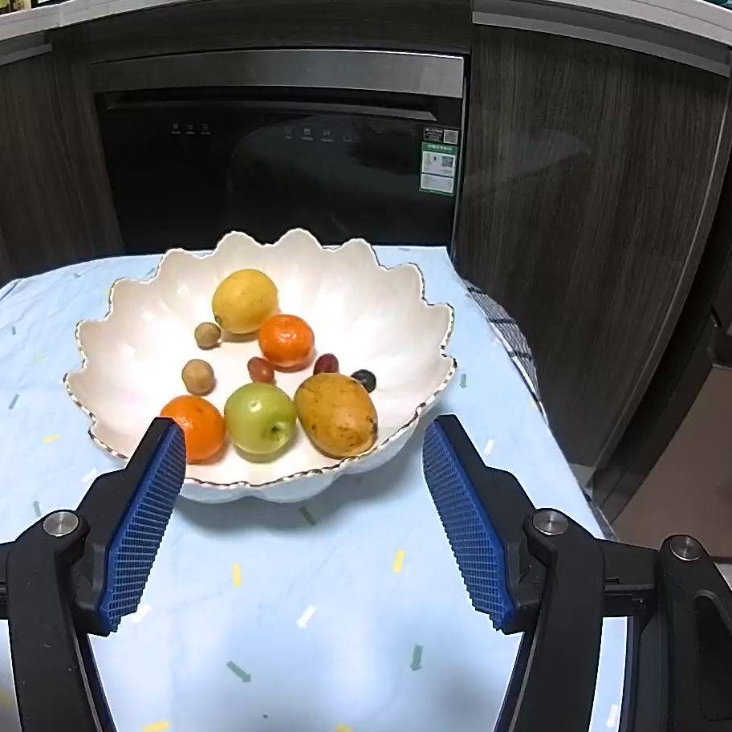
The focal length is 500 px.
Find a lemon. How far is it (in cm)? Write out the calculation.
Position in the image: (245, 298)
Endpoints: (218, 324), (269, 278)
Span in pixels = √((269 - 218)² + (324 - 278)²) = 69 px
Real span ≈ 5.8 cm
Depth = focal length × real span / span in pixels = 500 × 5.8 / 69 = 42.0 cm
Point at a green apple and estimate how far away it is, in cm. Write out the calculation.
Position in the image: (258, 410)
Endpoints: (260, 383), (260, 456)
Span in pixels = 456 - 383 = 73 px
Real span ≈ 4.8 cm
Depth = focal length × real span / span in pixels = 500 × 4.8 / 73 = 32.9 cm
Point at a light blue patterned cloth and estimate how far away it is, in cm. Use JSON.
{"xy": [311, 642], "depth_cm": 21.9}
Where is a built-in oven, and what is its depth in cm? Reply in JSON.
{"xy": [343, 146], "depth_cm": 60.3}
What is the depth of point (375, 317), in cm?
41.4
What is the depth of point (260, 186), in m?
0.688
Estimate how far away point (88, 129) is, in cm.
75.1
